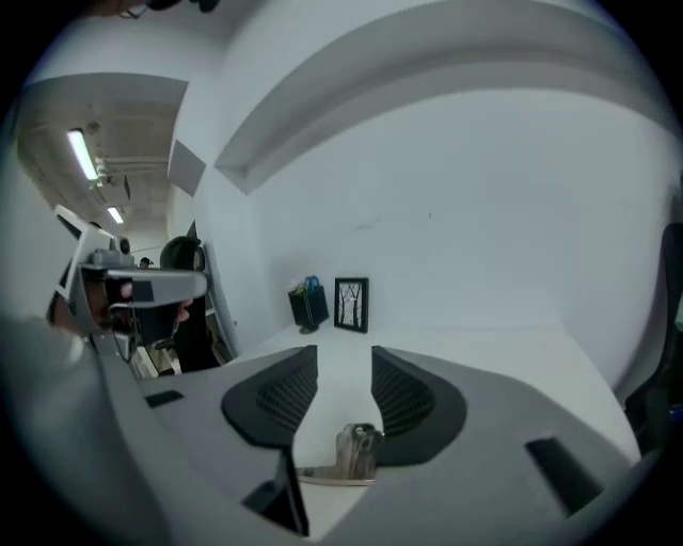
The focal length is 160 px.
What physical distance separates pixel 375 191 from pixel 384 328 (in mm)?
368

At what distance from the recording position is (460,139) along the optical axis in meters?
0.25

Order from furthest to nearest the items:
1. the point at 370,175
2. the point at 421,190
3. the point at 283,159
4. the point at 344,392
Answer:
the point at 283,159, the point at 370,175, the point at 421,190, the point at 344,392

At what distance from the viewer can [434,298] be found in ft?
1.18

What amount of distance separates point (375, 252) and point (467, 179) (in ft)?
0.92

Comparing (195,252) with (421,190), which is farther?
(195,252)

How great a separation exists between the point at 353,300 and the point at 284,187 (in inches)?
18.78

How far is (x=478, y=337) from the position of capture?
0.954ft

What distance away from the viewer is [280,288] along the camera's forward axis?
68.3cm

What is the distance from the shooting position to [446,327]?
35.4cm

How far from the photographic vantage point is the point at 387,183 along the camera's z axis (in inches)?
14.22

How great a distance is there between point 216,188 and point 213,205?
8.7 cm

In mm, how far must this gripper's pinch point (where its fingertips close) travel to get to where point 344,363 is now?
275

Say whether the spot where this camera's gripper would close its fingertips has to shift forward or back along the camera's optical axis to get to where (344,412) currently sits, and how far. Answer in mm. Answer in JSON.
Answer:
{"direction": "forward", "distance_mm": 107}

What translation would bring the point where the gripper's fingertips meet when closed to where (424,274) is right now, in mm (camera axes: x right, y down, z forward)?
(203, -40, 257)

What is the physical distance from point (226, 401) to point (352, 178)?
474 mm

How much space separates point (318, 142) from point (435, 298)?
22.29 inches

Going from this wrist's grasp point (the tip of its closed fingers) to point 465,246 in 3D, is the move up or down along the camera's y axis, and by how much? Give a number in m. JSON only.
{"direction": "up", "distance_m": 0.102}

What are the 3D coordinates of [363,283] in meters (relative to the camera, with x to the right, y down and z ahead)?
(0.057, 0.038, 0.437)

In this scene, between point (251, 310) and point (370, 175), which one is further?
point (251, 310)

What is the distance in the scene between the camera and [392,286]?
0.41m

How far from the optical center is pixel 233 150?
0.50 meters

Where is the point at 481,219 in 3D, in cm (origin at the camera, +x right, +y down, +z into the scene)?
(29.4, -10.6, 27.0)

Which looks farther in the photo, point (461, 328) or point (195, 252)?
point (195, 252)

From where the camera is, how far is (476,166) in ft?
0.81

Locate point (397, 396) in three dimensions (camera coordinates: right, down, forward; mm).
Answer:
(32, 74, 76)

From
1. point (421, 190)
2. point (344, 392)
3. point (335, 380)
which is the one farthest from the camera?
point (421, 190)
